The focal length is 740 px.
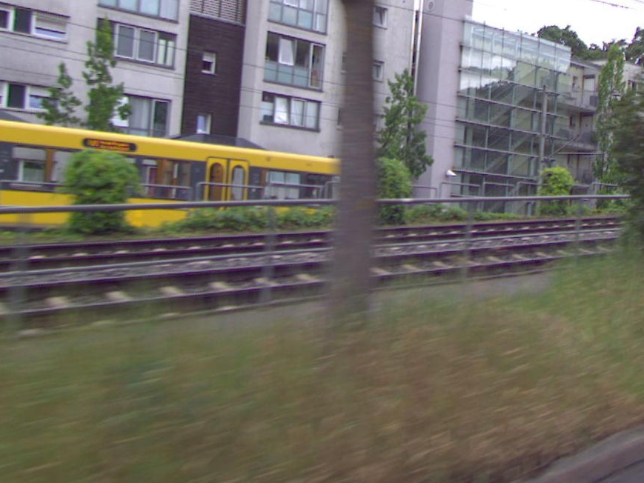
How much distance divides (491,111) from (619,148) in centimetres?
3625

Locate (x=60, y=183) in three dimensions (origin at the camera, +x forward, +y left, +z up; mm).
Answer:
(14100, 4821, 1063)

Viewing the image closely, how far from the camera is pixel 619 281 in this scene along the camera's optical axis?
5.96m

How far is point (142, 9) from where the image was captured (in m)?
30.2

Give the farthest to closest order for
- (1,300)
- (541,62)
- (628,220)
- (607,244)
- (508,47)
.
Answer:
(508,47) > (541,62) > (1,300) > (628,220) > (607,244)

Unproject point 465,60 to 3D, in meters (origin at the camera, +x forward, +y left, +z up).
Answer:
(40.00, -8.02, 9.73)

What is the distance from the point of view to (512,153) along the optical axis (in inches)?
1781

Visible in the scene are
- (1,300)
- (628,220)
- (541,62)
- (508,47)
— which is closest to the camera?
(628,220)

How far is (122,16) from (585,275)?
27297mm

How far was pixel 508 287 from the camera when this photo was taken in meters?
7.82

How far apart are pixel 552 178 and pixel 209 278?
1505cm

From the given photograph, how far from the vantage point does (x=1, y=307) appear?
796 cm

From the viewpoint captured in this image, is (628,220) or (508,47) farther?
(508,47)

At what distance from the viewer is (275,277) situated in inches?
393

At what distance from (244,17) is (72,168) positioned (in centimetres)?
2208

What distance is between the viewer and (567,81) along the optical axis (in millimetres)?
50736

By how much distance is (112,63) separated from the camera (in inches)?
1167

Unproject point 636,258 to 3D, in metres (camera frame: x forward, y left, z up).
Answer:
(6.20, -2.72, -0.15)

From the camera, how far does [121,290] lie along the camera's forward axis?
29.1ft

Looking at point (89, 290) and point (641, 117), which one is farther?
point (89, 290)

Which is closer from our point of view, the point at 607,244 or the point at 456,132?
the point at 607,244

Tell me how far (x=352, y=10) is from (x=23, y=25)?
27.3 m

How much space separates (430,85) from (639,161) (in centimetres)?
3359
